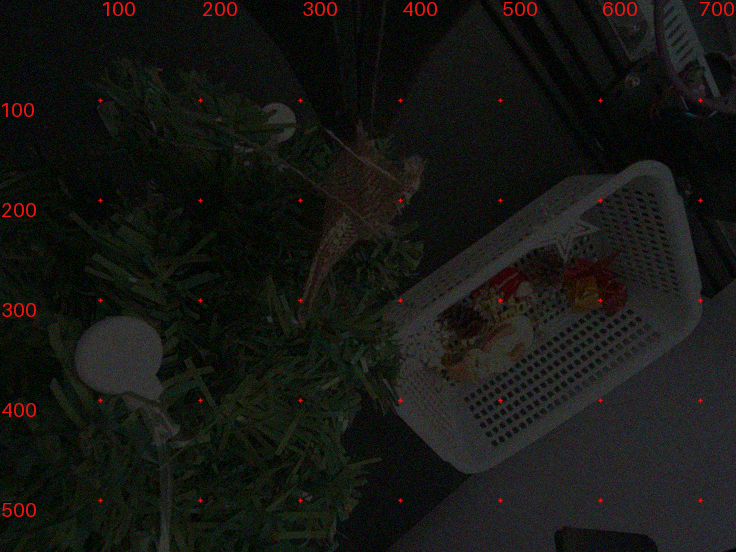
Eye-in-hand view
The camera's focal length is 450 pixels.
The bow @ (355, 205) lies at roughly 106 mm from the camera.
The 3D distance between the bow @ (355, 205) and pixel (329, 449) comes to 81 mm.
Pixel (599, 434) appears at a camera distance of 694 mm.
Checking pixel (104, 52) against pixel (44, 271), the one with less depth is pixel (44, 271).
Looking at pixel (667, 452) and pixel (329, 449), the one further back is pixel (667, 452).
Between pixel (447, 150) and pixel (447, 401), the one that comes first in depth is pixel (447, 150).
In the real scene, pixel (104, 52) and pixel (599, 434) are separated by 785 mm, point to point.
